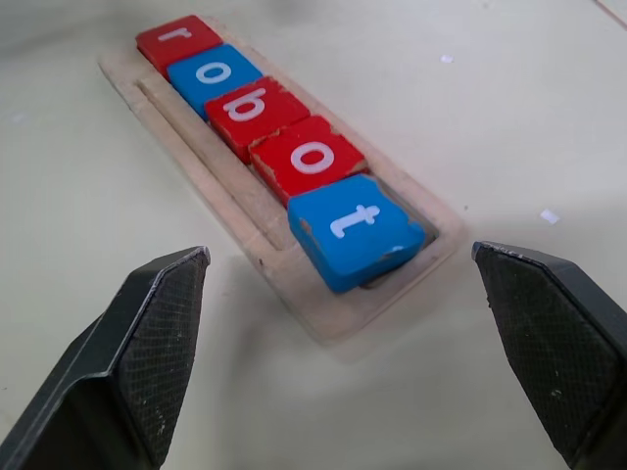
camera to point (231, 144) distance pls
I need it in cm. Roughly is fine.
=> From the lens, point (231, 144) is about 14 centimeters away.
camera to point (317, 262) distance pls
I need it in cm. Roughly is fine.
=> From the lens, point (317, 262) is about 11 centimeters away.
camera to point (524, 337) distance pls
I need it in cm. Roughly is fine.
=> From the lens, point (524, 337) is about 8 centimeters away.
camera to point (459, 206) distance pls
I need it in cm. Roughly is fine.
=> From the lens, point (459, 206) is about 13 centimeters away.
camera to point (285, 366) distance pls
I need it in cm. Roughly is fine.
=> From the lens, point (285, 366) is about 10 centimeters away.
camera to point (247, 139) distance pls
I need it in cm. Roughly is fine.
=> From the lens, point (247, 139) is about 14 centimeters away.
